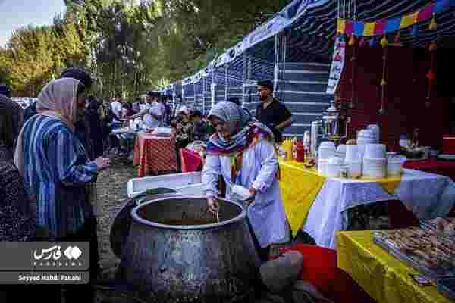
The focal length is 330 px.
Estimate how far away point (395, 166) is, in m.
3.13
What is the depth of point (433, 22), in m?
3.19
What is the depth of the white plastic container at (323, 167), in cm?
322.0
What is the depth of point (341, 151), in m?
3.40
